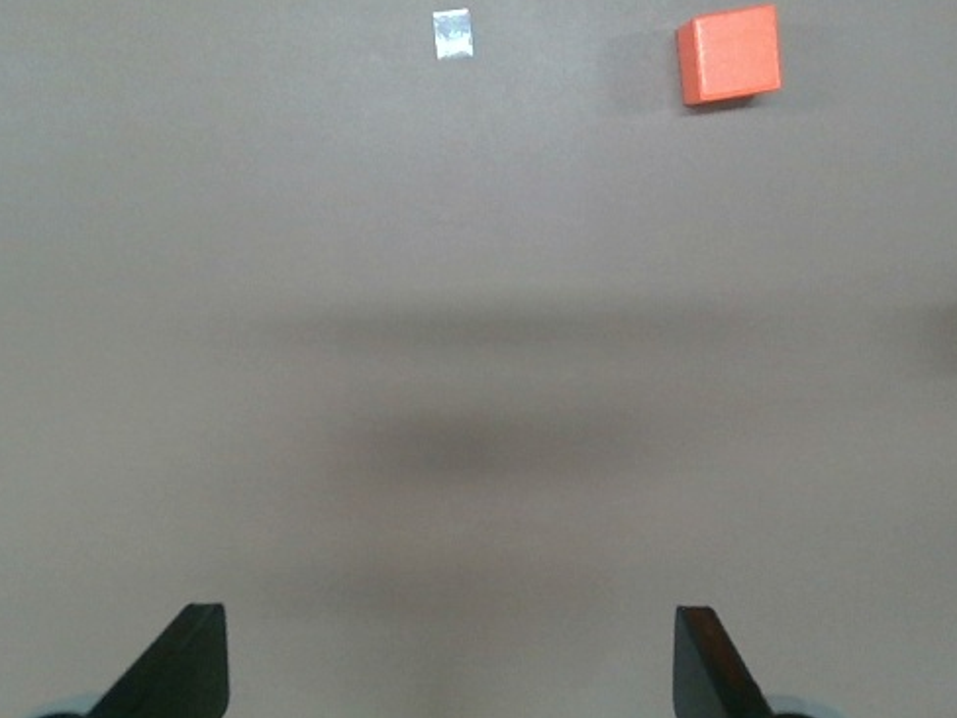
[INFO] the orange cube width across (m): 0.058
